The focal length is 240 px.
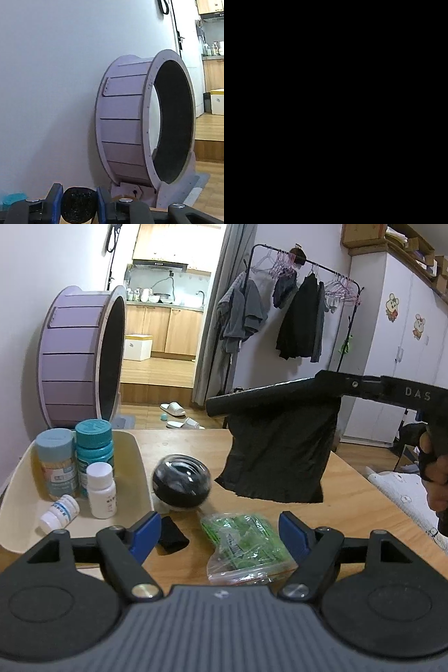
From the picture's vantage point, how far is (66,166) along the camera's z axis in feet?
3.970

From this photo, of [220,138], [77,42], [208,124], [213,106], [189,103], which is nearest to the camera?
[77,42]

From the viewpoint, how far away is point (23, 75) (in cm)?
100.7

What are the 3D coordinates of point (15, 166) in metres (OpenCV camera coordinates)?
(-0.410, 0.233, 0.967)

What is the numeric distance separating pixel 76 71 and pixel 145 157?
572mm

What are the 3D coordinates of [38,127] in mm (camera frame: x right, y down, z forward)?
(-333, 69, 1074)

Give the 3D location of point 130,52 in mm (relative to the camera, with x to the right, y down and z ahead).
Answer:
(138, -427, 1704)

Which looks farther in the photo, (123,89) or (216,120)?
(216,120)

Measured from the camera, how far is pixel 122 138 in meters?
1.142

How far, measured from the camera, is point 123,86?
3.874 ft

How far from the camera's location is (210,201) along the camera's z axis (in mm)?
1335

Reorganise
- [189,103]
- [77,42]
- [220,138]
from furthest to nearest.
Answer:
[220,138] → [189,103] → [77,42]

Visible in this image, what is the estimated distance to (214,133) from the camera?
2188mm

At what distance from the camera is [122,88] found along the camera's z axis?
1.179 meters

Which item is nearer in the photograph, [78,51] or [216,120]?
[78,51]

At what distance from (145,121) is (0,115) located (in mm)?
621

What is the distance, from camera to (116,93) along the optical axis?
118.9cm

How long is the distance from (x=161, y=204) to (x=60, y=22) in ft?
3.567

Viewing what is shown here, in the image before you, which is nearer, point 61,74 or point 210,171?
point 61,74

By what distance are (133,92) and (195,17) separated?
2.635 meters

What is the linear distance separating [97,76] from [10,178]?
0.761 meters

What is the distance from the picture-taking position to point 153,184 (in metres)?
1.138

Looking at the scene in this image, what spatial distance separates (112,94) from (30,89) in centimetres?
39.5
